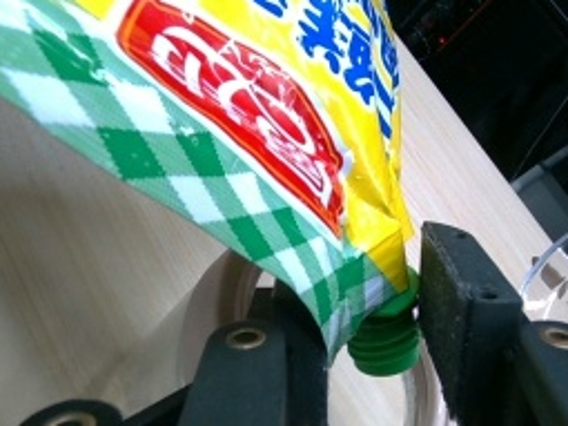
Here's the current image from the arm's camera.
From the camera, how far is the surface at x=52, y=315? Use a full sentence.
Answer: The surface at x=52, y=315 is at a depth of 18.0 cm.
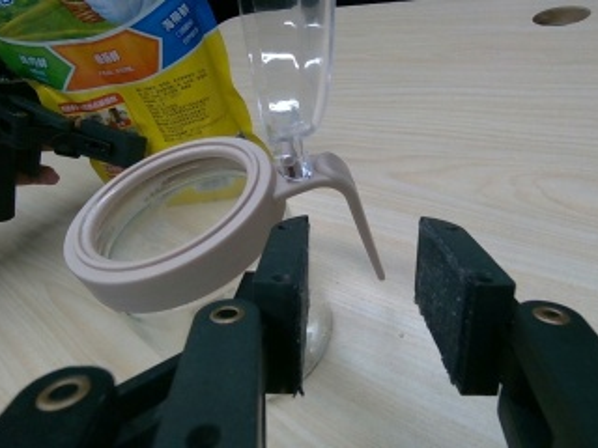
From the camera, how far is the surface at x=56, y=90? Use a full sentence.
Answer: The surface at x=56, y=90 is at a depth of 26.6 cm.
